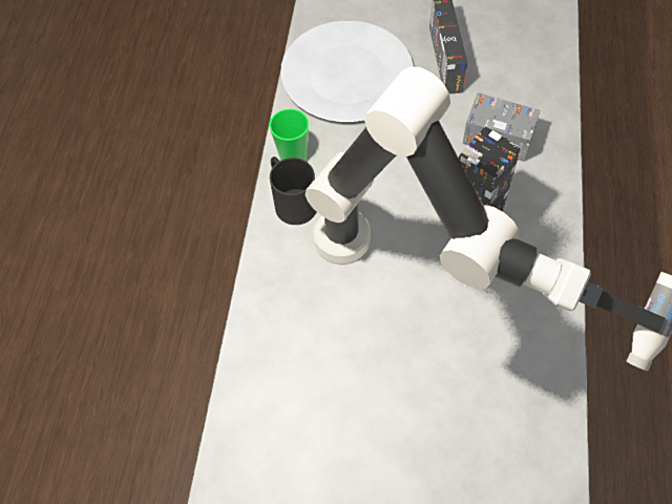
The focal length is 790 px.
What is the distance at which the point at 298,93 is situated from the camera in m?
1.584

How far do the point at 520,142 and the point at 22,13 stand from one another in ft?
6.139

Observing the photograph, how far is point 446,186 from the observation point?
1.015 metres

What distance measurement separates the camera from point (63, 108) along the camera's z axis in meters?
2.424

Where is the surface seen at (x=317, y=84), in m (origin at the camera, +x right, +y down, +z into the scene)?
(-0.037, -0.338, 1.608)

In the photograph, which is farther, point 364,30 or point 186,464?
point 186,464

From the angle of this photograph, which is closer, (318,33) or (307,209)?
(307,209)

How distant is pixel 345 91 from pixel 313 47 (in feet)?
0.432

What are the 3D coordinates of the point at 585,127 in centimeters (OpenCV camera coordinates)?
(74.3, -37.1, 233.6)

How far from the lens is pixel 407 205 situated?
1.467 m

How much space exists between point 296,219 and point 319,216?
0.146 ft

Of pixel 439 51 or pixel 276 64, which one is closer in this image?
pixel 439 51

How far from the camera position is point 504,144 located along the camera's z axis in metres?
1.282

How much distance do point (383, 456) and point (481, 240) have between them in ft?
1.355

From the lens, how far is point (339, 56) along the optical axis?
5.389 ft

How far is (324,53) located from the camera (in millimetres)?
1648

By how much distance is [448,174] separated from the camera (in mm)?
1011

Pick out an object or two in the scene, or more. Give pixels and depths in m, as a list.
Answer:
- plate [342, 68]: 1.626 m
- mug [291, 182]: 1.464 m
- box [447, 45]: 1.537 m
- cup [290, 129]: 1.488 m
